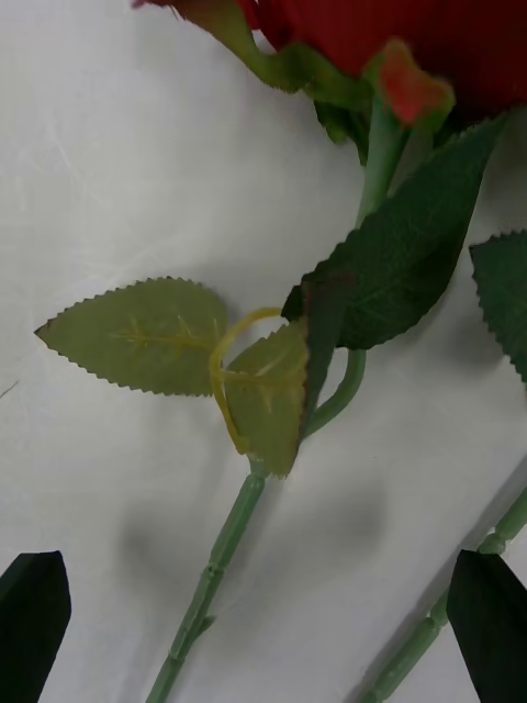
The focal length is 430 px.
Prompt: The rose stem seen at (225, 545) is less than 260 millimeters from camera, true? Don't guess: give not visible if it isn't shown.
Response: Yes

